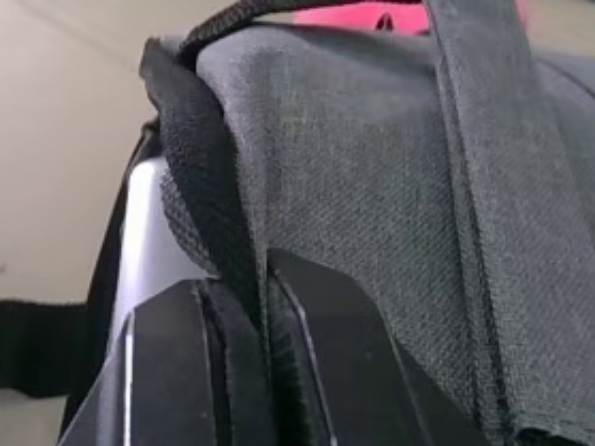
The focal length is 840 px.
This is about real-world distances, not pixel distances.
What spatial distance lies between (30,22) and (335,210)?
355mm

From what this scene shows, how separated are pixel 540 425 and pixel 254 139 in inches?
2.08

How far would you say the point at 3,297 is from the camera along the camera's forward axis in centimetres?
27.0

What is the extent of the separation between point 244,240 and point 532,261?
0.03 m

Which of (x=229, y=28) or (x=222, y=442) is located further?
(x=229, y=28)

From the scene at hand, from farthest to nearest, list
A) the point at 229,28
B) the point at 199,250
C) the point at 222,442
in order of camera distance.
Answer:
1. the point at 229,28
2. the point at 199,250
3. the point at 222,442

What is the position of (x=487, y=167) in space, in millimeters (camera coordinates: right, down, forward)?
(25, -7, 117)

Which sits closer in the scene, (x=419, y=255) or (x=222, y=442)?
(x=222, y=442)

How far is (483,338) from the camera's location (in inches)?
3.83

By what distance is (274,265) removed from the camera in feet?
0.30

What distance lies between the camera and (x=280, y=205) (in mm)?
112

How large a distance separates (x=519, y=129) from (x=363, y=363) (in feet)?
0.22

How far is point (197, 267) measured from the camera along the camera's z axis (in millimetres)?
96

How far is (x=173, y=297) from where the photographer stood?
8.0 cm

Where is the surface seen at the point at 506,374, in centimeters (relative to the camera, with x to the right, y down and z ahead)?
(2.1, 1.5, 9.0)

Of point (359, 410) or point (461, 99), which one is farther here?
point (461, 99)

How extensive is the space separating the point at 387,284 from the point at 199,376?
0.141ft

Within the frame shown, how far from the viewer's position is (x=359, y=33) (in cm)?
15.8

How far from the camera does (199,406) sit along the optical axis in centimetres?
6.5

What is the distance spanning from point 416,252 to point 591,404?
0.03 metres

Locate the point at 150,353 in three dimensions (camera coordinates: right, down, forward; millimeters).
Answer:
(-12, 11, 70)

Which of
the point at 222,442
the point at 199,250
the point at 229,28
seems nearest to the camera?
the point at 222,442

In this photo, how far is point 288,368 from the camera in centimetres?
7.3
